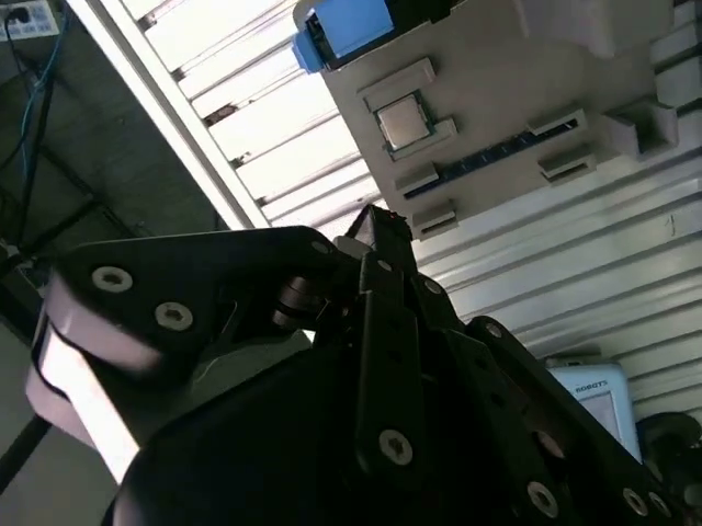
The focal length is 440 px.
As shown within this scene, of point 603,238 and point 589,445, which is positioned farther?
point 603,238

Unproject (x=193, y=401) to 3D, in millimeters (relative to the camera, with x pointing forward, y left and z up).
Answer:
(73, 26, -24)

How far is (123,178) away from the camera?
49.50 inches

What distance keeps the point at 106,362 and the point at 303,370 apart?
3.3 cm

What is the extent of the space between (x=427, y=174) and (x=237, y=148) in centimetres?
15.9

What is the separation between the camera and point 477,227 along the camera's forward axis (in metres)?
0.391

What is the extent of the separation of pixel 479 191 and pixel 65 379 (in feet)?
1.115

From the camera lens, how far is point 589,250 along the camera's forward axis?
397 mm

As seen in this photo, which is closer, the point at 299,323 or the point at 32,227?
the point at 299,323

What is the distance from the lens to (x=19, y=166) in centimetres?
123.4

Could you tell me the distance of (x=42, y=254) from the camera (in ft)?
3.437

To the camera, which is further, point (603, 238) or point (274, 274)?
point (603, 238)

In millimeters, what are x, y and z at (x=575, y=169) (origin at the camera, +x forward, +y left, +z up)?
(332, -174, 71)

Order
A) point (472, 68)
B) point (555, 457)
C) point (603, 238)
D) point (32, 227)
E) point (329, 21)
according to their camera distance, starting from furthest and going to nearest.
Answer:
1. point (32, 227)
2. point (603, 238)
3. point (472, 68)
4. point (329, 21)
5. point (555, 457)

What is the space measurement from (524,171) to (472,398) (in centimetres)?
31.3

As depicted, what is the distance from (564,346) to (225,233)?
1.473 feet

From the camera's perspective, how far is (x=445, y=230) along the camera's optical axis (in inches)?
14.25

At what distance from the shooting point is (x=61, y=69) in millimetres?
1110

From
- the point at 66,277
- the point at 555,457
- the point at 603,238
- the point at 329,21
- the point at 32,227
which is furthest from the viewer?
the point at 32,227

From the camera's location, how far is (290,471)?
61 millimetres

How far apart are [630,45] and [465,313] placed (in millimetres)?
295

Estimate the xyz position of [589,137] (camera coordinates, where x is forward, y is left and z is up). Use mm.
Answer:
(337, -188, 97)

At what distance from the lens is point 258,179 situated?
37.7 centimetres
